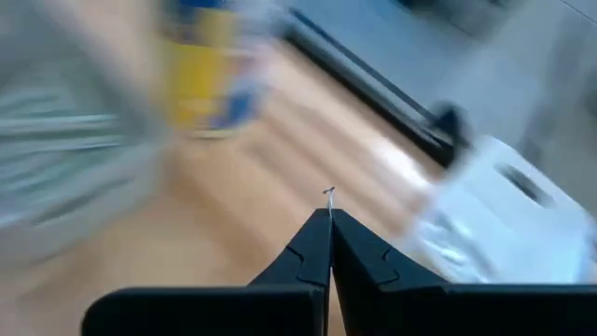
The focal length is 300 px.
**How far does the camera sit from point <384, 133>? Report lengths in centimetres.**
Seen from the camera, point <384, 133> lies at a depth of 42.2 centimetres.

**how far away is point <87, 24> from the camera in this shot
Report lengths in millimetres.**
From the lens, point <87, 24> is about 362 millimetres away.

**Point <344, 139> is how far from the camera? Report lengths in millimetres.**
The range from the camera to point <344, 139> is 393 millimetres.

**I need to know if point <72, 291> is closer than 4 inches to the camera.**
No.

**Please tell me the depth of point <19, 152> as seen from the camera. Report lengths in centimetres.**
From the viewpoint of this photo, point <19, 152> is 25.7 centimetres away.

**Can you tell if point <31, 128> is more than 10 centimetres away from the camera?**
Yes.

